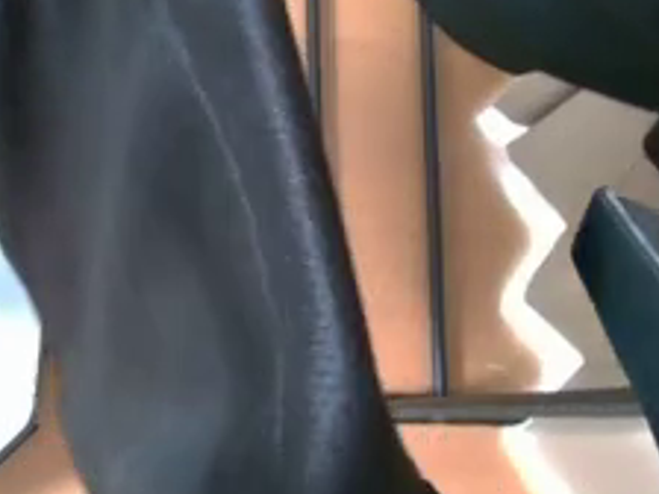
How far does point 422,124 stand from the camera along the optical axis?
136.4cm

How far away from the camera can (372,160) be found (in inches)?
52.87

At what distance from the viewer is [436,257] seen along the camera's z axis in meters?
1.329

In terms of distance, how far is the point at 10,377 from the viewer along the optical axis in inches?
36.42

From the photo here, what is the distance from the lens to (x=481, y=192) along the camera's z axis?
53.61 inches

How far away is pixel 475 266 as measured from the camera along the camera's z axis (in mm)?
1345

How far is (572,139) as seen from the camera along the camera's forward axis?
118.0cm

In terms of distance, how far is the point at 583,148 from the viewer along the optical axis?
1.160 meters

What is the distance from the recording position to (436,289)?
132.5 cm
